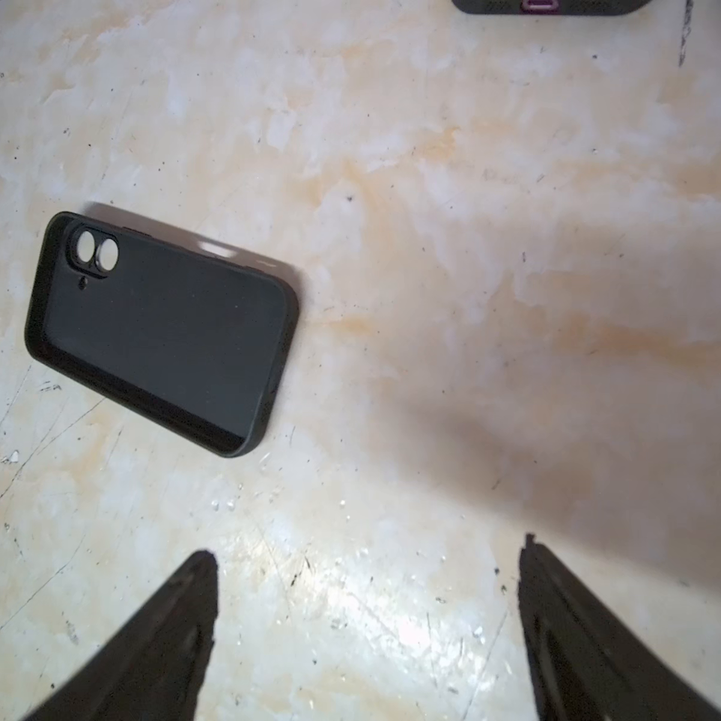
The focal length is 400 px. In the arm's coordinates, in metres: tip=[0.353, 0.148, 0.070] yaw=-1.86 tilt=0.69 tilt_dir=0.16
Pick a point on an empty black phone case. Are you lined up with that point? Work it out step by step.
Empty black phone case: at (163, 331)
Going straight down, the gripper lands at: (416, 521)
Error right in the picture ~ -0.120 m
Error up in the picture ~ 0.074 m
Picture right, in the arm's axes = (cos(yaw), sin(yaw)) = (cos(-1.86), sin(-1.86)) = (-0.285, -0.958)
Picture up, in the arm's axes = (-sin(yaw), cos(yaw)) = (0.958, -0.285)
Move = error right * picture right + error up * picture up = -0.120 * (-0.285, -0.958) + 0.074 * (0.958, -0.285) = (0.105, 0.094) m
New position = tip + move = (0.353, 0.148) + (0.105, 0.094) = (0.458, 0.242) m
Distance to move = sqrt(0.105**2 + 0.094**2) = 0.141 m
Lined up (within 0.02 m)? 0.141 >= 0.02, so no
